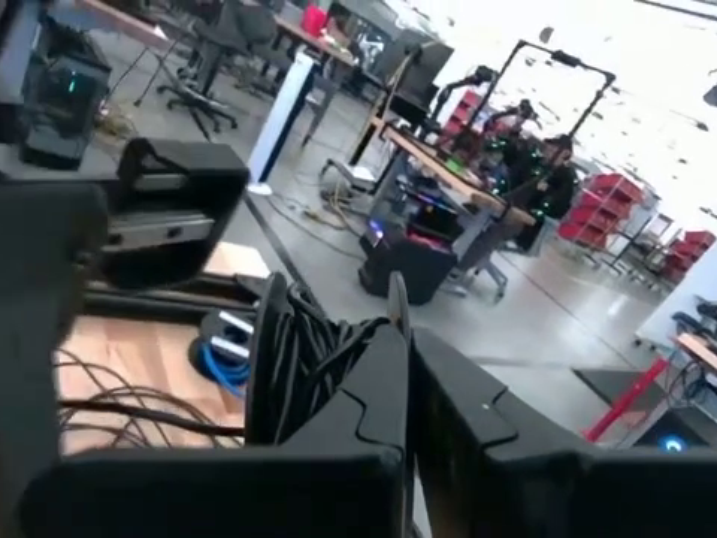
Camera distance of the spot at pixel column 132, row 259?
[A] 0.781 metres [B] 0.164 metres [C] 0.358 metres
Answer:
B
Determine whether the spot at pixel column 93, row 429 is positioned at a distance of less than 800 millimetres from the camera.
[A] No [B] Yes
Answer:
B
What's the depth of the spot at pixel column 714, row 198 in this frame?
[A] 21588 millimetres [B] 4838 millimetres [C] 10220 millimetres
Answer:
B
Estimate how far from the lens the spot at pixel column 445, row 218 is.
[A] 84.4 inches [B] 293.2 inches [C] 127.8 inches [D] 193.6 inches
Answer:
C
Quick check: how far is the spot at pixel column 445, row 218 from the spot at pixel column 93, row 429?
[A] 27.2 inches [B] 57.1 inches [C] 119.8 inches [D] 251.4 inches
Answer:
C
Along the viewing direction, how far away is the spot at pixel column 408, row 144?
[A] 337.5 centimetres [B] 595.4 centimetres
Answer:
A
